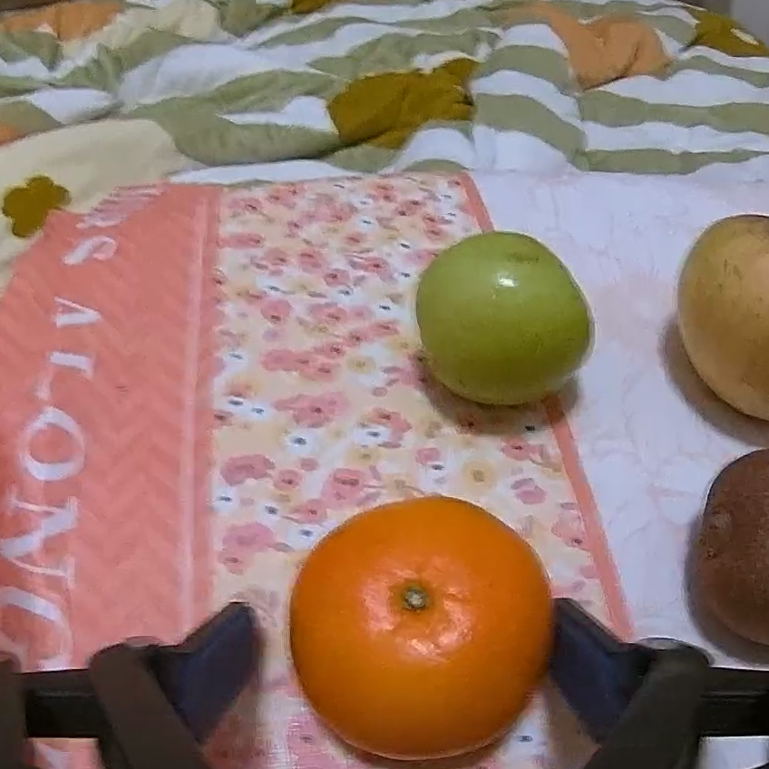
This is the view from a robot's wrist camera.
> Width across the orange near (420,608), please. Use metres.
I'd put it at 0.054 metres.
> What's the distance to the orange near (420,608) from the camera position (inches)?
Depth: 5.1 inches.
